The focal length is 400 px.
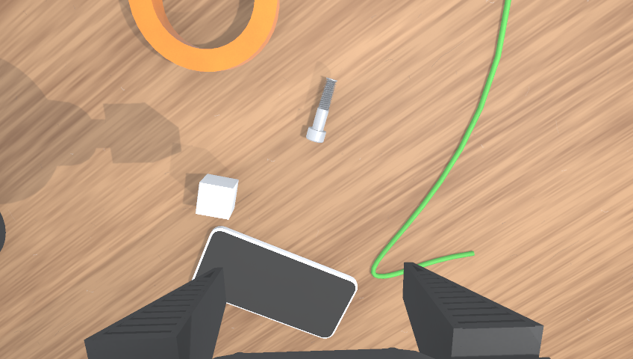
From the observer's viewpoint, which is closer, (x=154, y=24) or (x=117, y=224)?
(x=154, y=24)

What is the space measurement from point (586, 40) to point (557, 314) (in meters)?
0.262

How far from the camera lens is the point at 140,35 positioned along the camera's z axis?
320 mm

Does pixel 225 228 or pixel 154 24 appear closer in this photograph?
pixel 154 24

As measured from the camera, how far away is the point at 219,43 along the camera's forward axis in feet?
1.059

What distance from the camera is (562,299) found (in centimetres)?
39.6

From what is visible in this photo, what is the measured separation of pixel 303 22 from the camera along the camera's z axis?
0.319 metres

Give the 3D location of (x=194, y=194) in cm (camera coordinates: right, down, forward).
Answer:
(-11.0, 1.3, 35.8)

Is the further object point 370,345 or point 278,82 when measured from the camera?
point 370,345

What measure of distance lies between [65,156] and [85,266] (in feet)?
0.351

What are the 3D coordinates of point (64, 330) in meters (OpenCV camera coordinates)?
(-0.252, 0.151, 0.396)

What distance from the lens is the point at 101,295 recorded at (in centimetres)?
38.6

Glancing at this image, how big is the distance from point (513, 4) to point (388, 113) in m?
0.129

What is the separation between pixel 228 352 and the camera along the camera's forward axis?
1.335ft

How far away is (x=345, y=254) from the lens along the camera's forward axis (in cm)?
37.8

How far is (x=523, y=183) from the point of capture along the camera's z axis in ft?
1.184

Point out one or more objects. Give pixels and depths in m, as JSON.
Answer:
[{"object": "bolt", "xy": [322, 114], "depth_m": 0.328}, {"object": "phone", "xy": [278, 283], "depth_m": 0.376}, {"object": "cube", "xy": [216, 196], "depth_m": 0.330}]

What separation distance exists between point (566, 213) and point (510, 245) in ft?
0.188
